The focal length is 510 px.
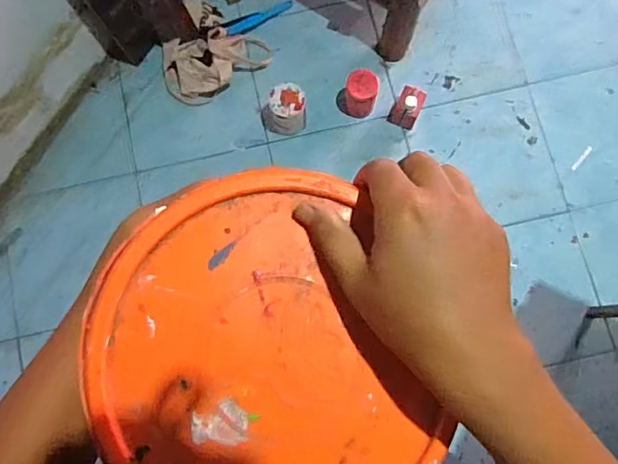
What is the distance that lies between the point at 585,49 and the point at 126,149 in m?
1.422

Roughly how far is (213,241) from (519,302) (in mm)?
1292

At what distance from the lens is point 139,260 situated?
0.290 metres

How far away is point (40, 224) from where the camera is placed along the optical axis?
149.1 centimetres

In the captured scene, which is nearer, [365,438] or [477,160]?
[365,438]

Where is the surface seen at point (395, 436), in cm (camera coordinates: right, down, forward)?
(4.9, 11.6, 28.8)

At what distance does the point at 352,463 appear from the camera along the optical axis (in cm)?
28.7

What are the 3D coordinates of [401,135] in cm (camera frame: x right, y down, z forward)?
(27.3, -28.5, 151.1)

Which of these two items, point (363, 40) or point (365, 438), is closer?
point (365, 438)

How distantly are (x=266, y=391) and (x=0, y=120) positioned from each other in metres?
1.367

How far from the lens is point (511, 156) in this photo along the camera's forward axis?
1489mm

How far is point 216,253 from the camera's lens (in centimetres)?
29.5

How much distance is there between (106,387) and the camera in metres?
0.280

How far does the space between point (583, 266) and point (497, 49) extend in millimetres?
684

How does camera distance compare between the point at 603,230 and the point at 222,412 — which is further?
the point at 603,230

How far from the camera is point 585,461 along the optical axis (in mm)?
261

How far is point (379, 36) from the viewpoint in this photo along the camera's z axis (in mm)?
1581

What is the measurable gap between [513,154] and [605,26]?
1.716 feet

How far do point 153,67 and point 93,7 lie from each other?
25.7 cm

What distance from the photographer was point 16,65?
4.216 feet

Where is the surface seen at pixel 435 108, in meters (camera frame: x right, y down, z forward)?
(0.377, -0.370, 1.526)
